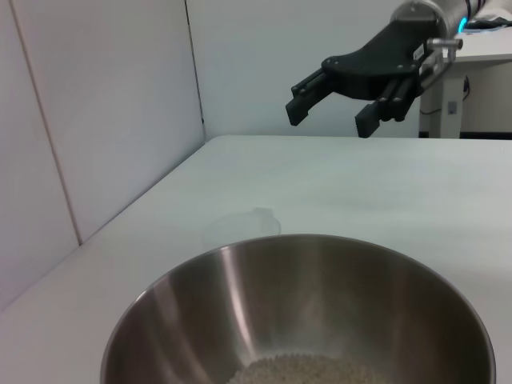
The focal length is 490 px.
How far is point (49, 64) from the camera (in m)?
0.528
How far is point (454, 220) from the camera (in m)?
0.555
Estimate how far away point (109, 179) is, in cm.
64.1
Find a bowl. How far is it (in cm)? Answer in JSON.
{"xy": [304, 297], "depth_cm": 39.3}
